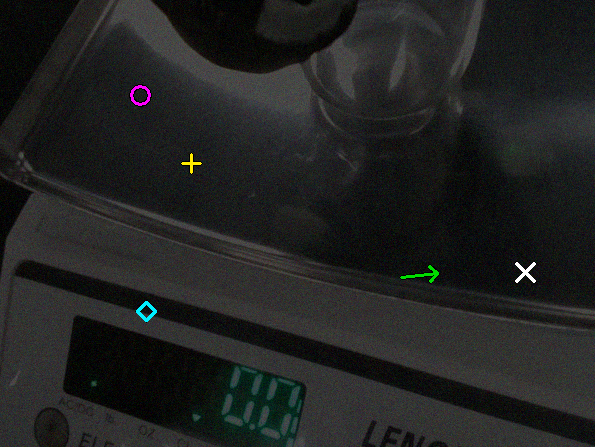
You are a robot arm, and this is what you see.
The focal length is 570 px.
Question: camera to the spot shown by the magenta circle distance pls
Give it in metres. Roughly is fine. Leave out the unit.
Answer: 0.19

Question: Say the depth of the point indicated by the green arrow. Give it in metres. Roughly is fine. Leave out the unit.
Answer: 0.16

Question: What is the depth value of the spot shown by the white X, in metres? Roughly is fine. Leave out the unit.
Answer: 0.15

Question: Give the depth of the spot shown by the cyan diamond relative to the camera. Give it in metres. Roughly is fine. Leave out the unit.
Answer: 0.17

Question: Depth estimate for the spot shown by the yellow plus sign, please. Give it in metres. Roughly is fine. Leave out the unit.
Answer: 0.18

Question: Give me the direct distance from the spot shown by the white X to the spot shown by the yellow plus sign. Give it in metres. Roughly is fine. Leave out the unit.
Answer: 0.10

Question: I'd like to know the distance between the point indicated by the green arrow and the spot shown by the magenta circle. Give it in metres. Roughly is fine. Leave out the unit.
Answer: 0.11

